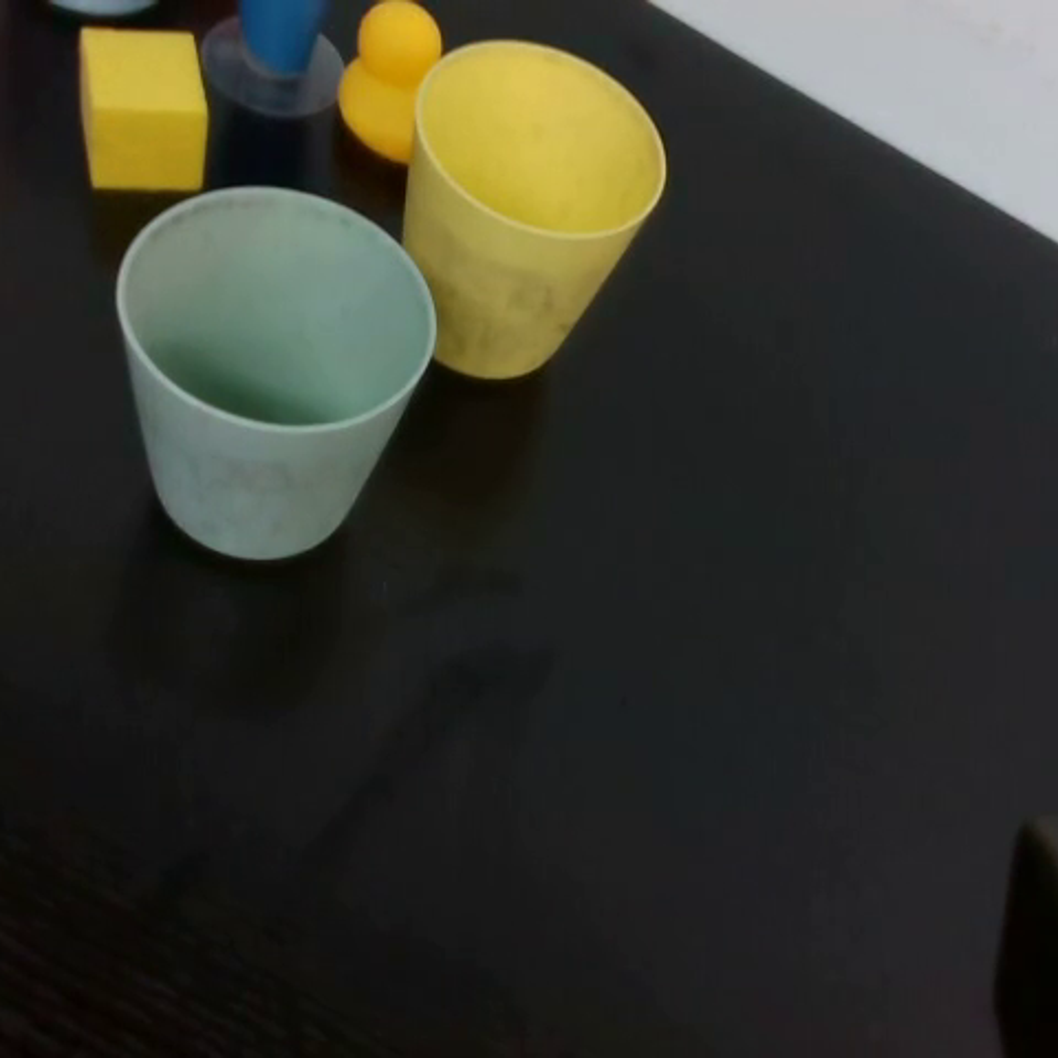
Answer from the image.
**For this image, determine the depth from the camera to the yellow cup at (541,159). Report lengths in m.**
0.497 metres

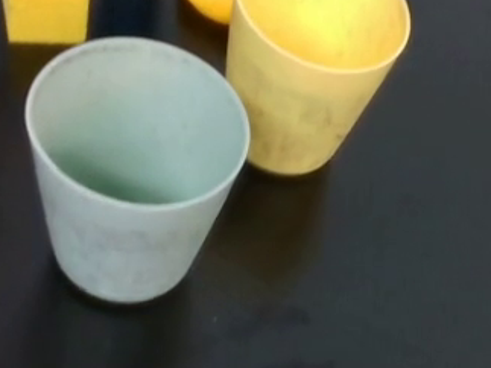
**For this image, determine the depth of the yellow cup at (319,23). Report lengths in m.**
0.490 metres

